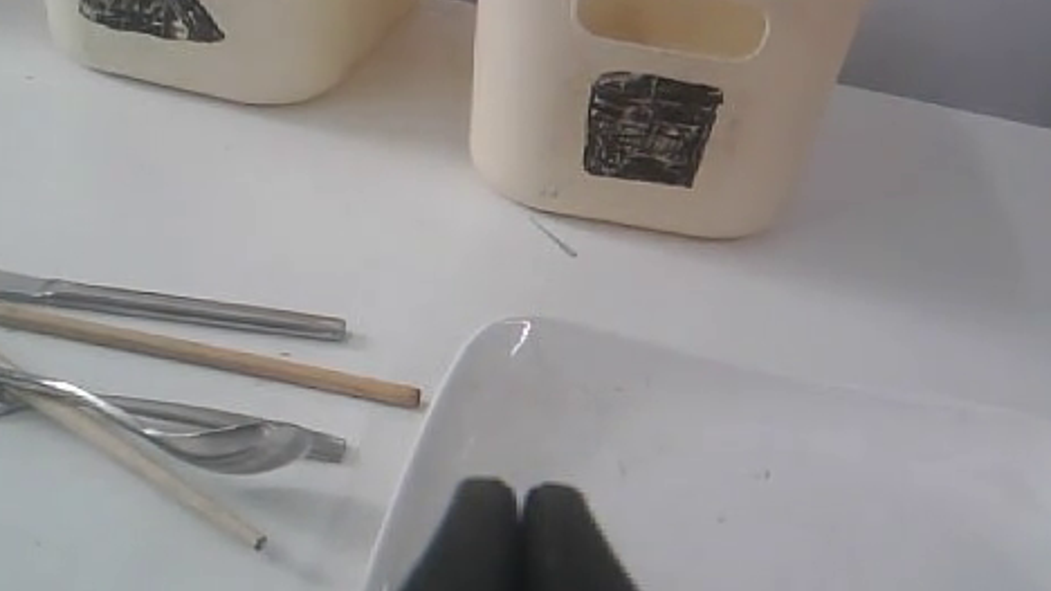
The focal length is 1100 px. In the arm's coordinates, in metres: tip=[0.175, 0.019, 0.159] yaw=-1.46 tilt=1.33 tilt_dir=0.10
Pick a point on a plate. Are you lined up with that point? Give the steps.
Plate: pixel (814, 580)
Where the gripper would land if lowered vertically: below the picture
Gap right in the picture ≈ 0.111 m
Gap up in the picture ≈ 0.153 m
Picture right, in the arm's axes = (cos(yaw), sin(yaw)) = (cos(-1.46), sin(-1.46)) = (0.111, -0.994)
Picture up, in the arm's axes = (-sin(yaw), cos(yaw)) = (0.994, 0.111)
Move = gap right · picture right + gap up · picture up = 0.111 · (0.111, -0.994) + 0.153 · (0.994, 0.111) = (0.164, -0.093) m
Goal = tip + move = (0.175, 0.019) + (0.164, -0.093) = (0.339, -0.074) m
Distance to move = √(0.164² + (-0.093)²) = 0.189 m
Lined up (within 0.02 m)? 0.189 ≥ 0.02, so no
